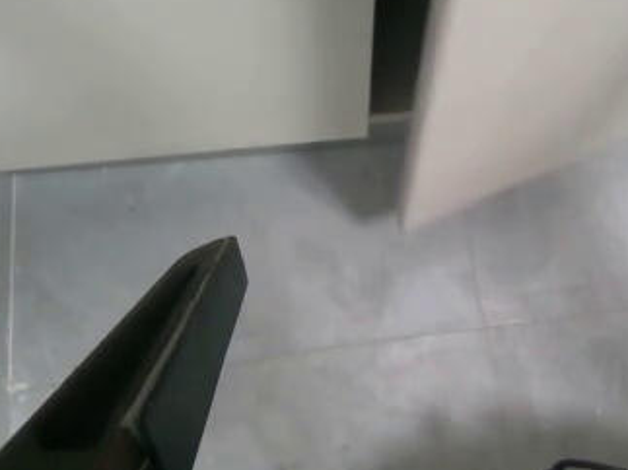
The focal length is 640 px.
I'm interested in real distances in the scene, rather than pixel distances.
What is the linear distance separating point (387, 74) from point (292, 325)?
30.5 cm

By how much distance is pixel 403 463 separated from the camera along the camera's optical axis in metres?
0.700

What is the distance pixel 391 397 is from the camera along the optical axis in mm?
725

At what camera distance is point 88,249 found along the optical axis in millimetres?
785

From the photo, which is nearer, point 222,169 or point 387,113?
point 387,113

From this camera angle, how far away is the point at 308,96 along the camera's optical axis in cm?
65.0

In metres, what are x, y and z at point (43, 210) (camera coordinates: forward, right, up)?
(0.802, -0.305, 0.026)

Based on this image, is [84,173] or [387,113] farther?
[84,173]

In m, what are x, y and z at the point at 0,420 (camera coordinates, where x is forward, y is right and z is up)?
(0.713, -0.321, -0.195)

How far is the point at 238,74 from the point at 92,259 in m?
0.307

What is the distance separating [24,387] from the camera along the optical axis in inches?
28.52

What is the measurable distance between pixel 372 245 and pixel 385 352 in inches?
5.34

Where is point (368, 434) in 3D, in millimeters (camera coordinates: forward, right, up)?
(712, 62, -227)

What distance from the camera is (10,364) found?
73.6cm

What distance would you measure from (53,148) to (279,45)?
26.0 centimetres

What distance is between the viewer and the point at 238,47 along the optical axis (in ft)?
1.869

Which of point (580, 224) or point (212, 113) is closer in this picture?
point (212, 113)

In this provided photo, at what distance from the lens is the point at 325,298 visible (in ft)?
2.519

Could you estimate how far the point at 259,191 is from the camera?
81.8cm

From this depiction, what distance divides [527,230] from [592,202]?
0.334ft

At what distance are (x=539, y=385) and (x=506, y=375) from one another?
0.043 metres
